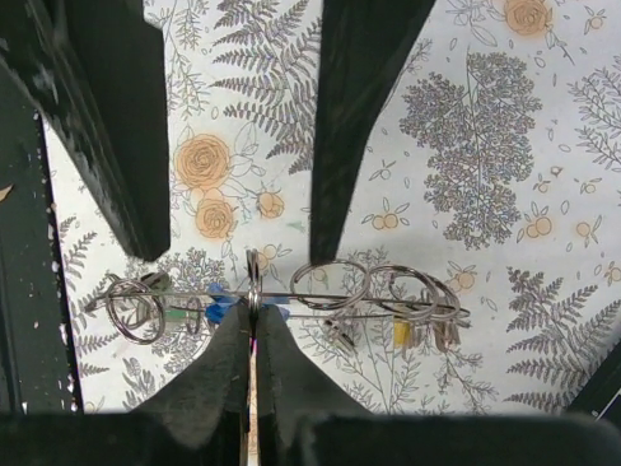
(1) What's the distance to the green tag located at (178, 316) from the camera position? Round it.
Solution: 15 inches
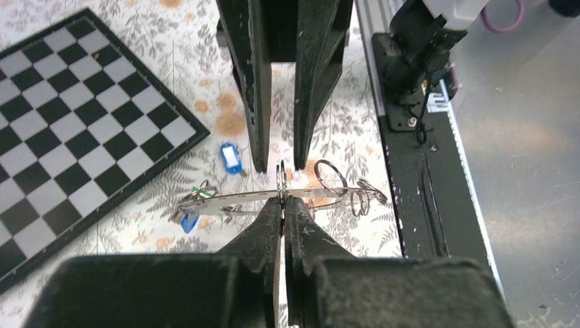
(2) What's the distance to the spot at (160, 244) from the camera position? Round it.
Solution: 15 inches
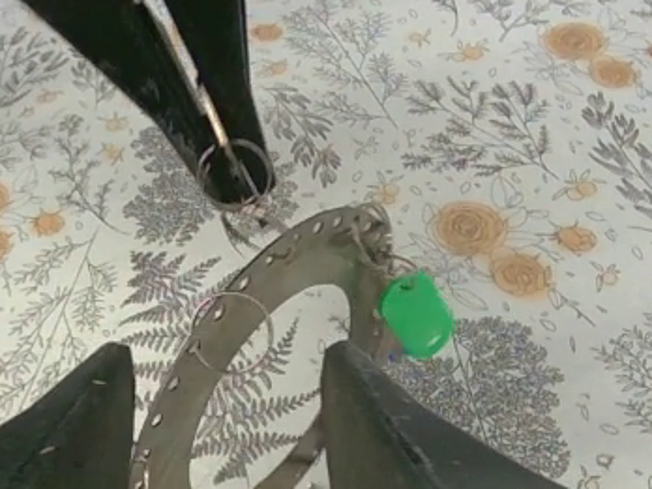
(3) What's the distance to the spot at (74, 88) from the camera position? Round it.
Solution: 23 inches
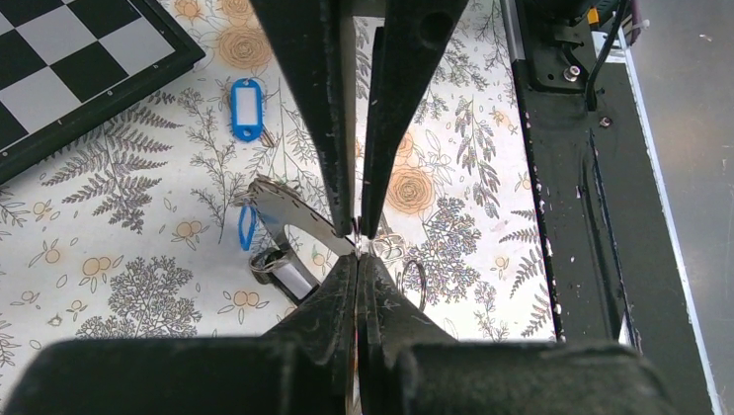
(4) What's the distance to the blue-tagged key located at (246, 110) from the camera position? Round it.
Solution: 12 inches
